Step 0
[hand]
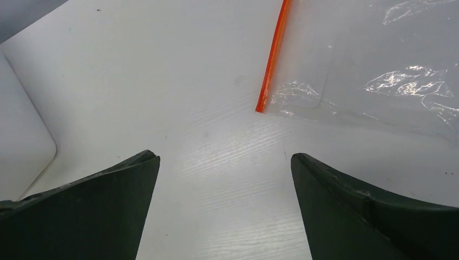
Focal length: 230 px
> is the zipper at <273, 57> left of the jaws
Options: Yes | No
No
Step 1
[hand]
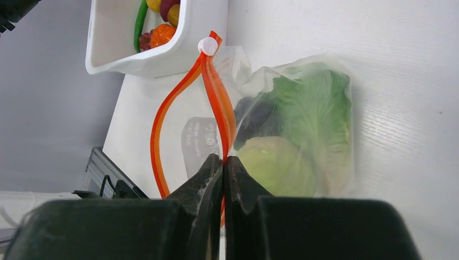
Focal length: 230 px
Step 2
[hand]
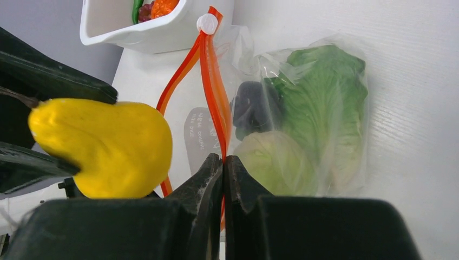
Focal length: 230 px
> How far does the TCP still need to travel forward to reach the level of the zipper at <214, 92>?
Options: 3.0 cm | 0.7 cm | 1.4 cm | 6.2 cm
3.0 cm
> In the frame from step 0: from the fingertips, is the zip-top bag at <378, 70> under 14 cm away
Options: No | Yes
No
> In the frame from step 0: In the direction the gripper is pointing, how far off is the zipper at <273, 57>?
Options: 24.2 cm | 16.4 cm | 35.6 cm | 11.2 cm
24.2 cm
